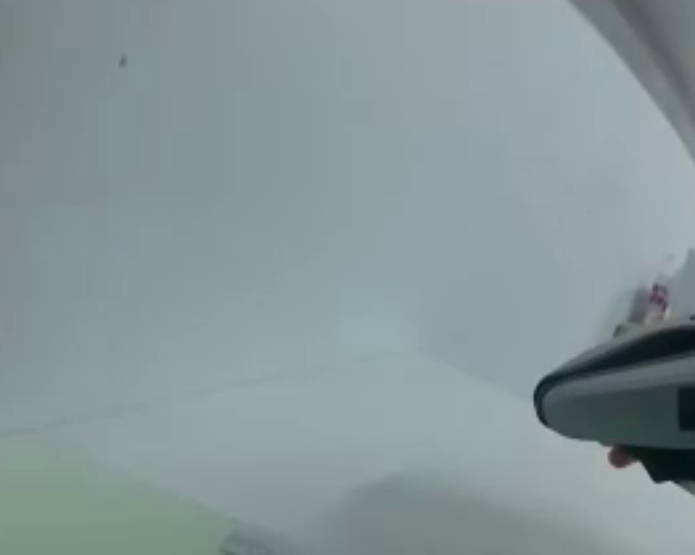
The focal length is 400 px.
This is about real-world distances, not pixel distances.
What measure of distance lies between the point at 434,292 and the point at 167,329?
1.092 ft

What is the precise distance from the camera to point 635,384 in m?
0.147

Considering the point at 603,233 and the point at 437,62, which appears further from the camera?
the point at 603,233

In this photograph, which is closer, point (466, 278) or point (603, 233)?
point (466, 278)

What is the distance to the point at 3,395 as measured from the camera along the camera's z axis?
0.235m

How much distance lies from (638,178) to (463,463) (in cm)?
97.0

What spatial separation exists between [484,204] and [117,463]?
0.521 metres

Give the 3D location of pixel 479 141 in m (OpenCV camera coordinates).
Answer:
(0.167, -0.176, 0.515)

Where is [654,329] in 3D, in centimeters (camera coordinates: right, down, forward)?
(17.1, 1.9, 19.8)

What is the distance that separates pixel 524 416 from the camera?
401 mm

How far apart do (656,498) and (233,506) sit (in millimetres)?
393

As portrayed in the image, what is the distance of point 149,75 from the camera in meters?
0.279

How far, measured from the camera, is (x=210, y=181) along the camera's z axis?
32.3 cm

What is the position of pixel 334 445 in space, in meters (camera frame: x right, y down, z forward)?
(-0.009, 0.137, 0.308)

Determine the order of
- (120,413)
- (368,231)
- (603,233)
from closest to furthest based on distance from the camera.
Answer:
1. (120,413)
2. (368,231)
3. (603,233)

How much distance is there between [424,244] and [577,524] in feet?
1.104

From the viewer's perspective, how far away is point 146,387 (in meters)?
0.312

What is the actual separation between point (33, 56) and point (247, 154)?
0.586 feet

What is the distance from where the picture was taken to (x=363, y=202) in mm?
422

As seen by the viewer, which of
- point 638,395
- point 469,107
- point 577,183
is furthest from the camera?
point 577,183

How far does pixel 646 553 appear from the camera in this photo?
23.3 cm

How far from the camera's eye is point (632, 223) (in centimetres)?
96.0

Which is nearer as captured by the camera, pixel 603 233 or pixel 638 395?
pixel 638 395
